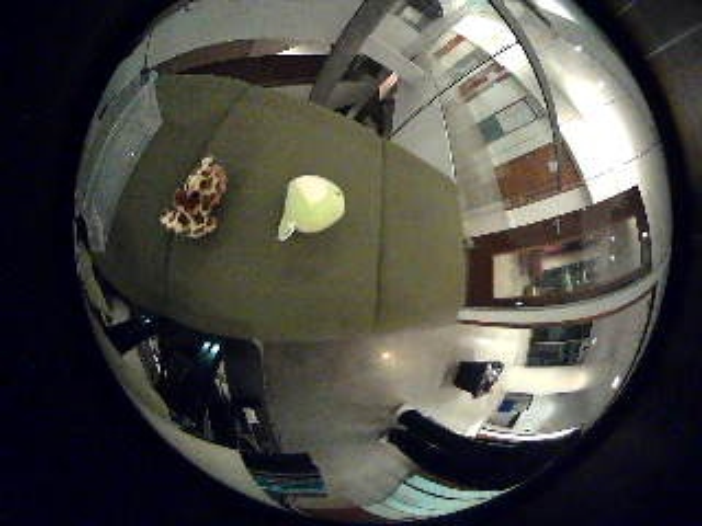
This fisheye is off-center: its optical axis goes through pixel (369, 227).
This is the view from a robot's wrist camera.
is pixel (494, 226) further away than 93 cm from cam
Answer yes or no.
Yes

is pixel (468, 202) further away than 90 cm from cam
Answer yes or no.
Yes

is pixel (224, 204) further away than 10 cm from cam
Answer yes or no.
Yes

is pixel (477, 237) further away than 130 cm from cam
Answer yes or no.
Yes

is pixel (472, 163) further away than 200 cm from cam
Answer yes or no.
Yes

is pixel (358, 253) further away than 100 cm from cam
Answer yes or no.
No

